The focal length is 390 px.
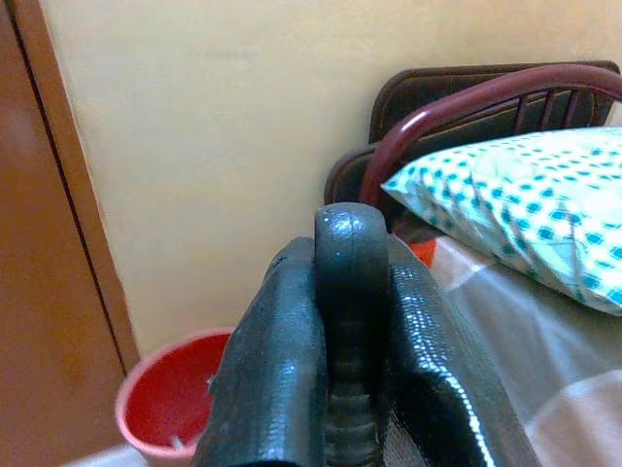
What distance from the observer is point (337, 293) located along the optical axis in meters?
0.068

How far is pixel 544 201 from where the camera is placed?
47.6 centimetres

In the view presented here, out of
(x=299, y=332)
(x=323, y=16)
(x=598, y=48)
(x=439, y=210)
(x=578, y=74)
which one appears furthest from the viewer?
(x=598, y=48)

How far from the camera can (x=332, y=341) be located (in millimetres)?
71

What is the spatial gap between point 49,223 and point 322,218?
723mm

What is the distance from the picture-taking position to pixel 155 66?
2.000ft

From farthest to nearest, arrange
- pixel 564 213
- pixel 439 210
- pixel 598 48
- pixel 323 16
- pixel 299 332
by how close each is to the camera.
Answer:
pixel 598 48 → pixel 323 16 → pixel 439 210 → pixel 564 213 → pixel 299 332

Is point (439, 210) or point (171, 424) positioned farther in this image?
point (171, 424)

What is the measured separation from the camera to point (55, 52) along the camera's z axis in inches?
21.97

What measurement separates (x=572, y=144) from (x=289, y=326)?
26.62 inches

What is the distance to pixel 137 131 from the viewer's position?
63.8 cm

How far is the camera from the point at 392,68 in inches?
29.58

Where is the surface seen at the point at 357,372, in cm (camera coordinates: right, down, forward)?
(0.8, 2.6, 7.3)

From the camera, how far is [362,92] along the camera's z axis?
29.42 inches

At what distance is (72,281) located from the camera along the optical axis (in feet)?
2.320

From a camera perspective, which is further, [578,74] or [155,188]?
[578,74]

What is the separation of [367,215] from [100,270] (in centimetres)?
75.0

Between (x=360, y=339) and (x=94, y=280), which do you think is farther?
(x=94, y=280)

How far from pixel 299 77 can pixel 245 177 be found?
0.202 m

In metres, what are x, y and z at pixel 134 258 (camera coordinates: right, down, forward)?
(-0.323, 0.054, 0.723)

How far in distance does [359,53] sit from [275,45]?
15.7cm

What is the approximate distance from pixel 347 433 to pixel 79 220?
0.709 meters

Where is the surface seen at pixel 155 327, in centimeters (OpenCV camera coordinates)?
(-31.4, 19.7, 79.5)
